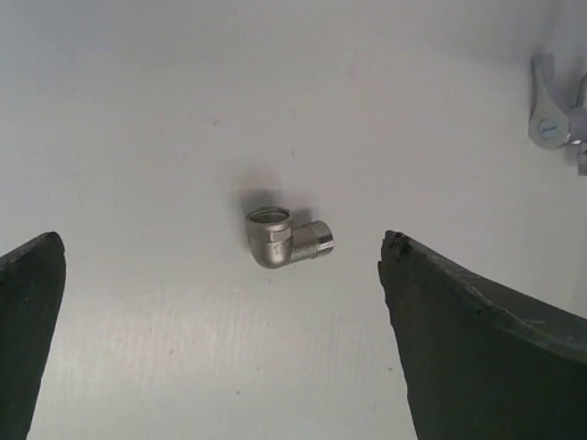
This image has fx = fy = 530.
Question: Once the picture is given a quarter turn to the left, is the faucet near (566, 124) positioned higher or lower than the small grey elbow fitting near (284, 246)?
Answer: higher

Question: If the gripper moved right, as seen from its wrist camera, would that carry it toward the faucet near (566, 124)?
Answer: yes

